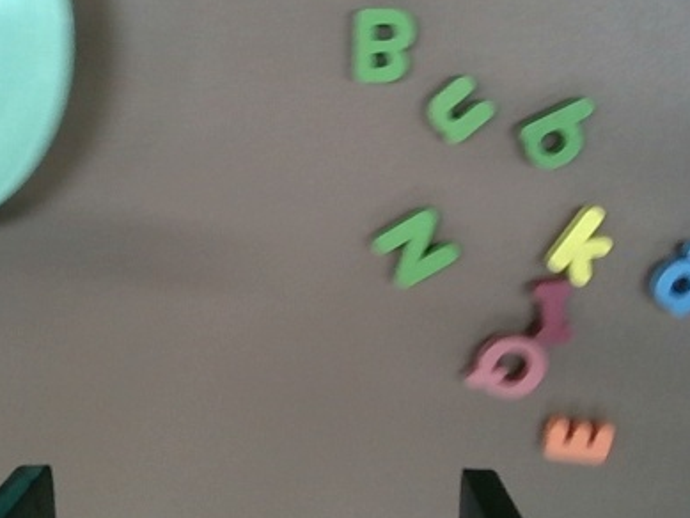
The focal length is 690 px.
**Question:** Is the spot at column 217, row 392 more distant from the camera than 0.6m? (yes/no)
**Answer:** no

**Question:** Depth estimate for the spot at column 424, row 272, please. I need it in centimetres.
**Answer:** approximately 33.5cm

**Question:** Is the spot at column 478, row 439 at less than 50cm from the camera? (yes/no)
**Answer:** yes

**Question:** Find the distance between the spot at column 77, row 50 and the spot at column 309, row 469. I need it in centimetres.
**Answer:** approximately 24.6cm

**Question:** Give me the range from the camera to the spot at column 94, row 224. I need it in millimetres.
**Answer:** approximately 333mm

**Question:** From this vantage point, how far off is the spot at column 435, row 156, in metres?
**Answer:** approximately 0.324m

